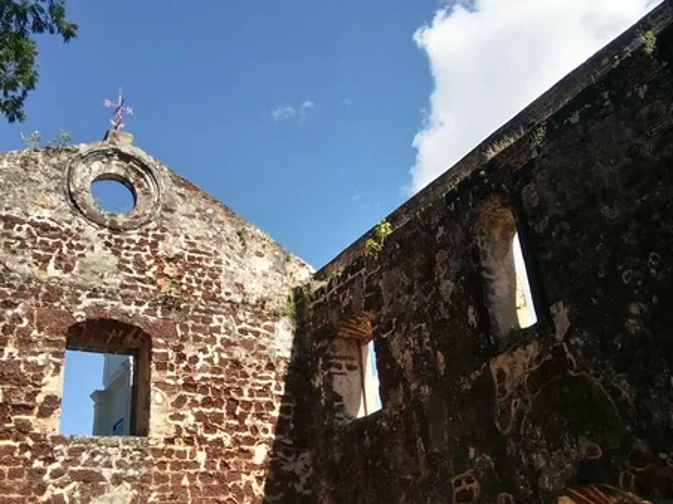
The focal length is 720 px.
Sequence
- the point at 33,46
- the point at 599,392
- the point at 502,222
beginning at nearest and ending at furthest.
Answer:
1. the point at 599,392
2. the point at 502,222
3. the point at 33,46

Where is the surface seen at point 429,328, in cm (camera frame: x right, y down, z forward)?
(99, 82, 775)

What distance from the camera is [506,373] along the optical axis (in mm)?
6677

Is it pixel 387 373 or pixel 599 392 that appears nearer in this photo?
pixel 599 392

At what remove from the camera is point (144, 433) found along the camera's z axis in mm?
8442

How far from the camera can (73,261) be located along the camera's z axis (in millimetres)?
8782

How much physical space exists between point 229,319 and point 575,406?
16.1 ft

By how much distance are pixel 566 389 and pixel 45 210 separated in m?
6.41

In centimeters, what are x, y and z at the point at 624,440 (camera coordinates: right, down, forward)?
(217, 143, 551)

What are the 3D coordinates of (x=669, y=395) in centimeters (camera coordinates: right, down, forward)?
(239, 103, 524)

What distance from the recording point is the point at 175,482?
8.25m

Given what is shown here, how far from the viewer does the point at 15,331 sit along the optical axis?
8.02m

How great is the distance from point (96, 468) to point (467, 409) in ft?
13.4

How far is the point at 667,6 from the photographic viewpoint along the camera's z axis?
6032 millimetres

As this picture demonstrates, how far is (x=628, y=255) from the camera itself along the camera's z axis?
226 inches

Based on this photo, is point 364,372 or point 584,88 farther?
point 364,372

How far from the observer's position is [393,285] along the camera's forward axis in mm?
8476

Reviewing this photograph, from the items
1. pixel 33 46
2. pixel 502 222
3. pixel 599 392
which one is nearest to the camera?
pixel 599 392

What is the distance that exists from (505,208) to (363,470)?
11.1 feet

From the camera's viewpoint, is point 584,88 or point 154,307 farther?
point 154,307

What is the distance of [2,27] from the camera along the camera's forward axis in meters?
8.60

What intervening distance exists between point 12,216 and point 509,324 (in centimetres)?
589

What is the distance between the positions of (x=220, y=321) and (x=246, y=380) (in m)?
0.85
